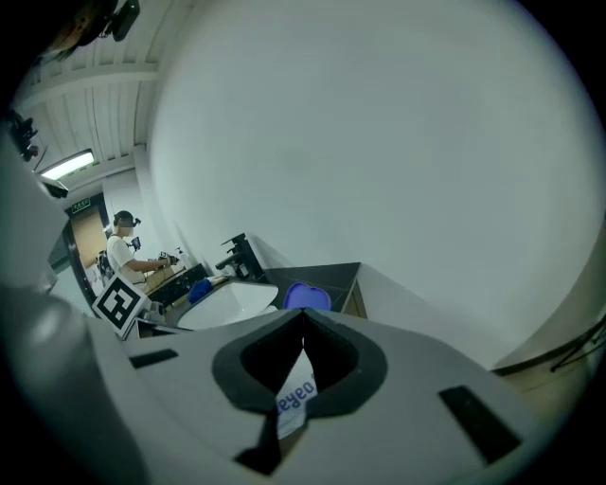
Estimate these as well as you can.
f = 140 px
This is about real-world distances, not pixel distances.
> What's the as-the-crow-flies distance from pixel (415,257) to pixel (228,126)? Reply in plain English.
683 millimetres
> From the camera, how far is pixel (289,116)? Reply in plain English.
I'd estimate 285 millimetres.
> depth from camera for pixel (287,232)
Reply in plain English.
That's 454 millimetres.
